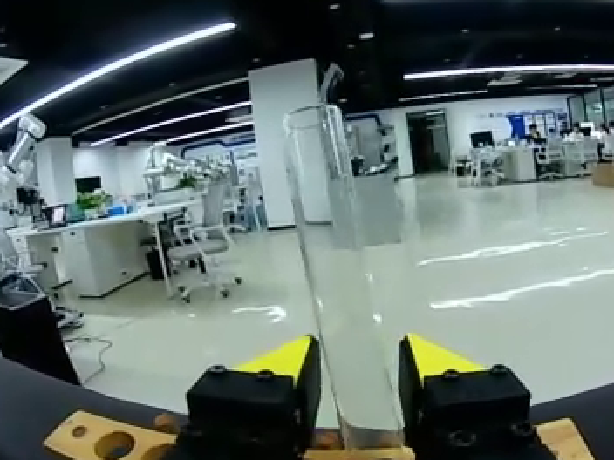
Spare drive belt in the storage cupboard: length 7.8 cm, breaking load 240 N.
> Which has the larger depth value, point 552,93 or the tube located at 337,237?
Point 552,93.
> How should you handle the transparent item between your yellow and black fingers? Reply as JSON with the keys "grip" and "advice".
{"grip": "gentle", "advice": "Keep it upright and move slowly, since it may break if squeezed or knocked."}
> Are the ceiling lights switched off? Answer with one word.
No
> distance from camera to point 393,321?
2.06 meters.
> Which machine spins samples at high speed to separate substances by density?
A centrifuge
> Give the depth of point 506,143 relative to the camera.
4.55 meters.
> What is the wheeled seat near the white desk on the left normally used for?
Sitting at a desk
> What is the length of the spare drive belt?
7.8 cm
